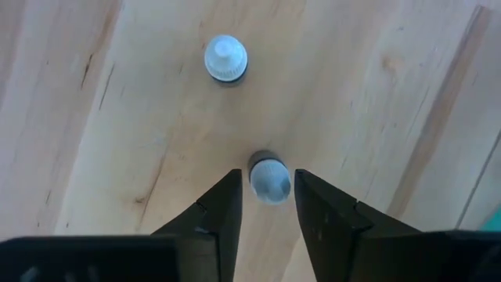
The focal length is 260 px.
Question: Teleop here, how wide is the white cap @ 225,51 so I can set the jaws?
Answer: 0.7 in

